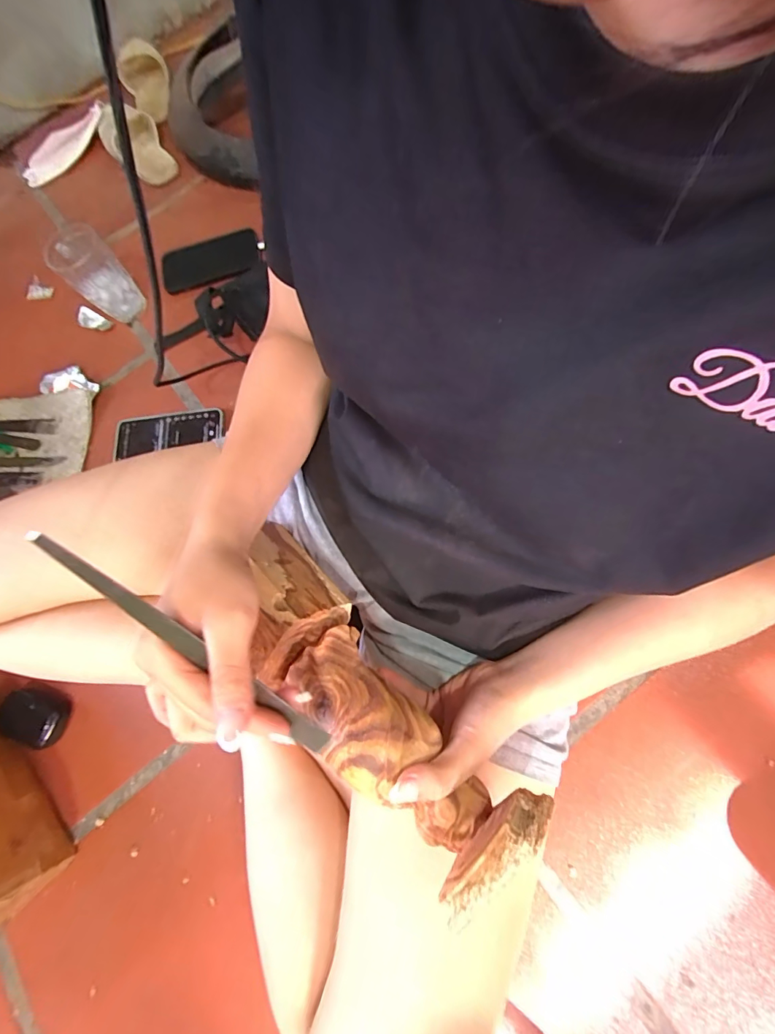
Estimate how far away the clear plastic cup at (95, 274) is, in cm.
62.7
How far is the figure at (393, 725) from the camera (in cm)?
29.7
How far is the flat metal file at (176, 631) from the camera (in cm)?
23.0
